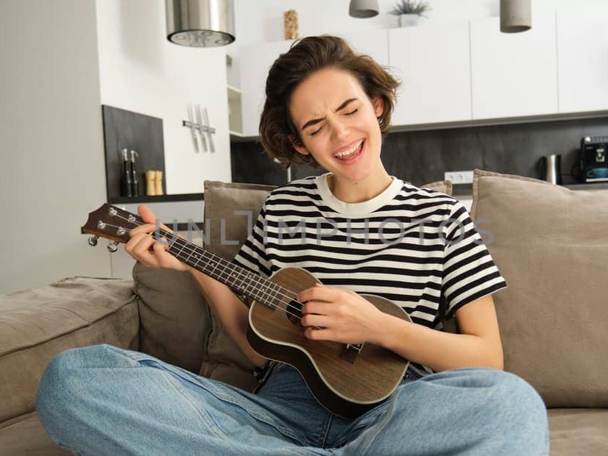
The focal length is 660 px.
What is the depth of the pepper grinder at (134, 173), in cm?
292.0
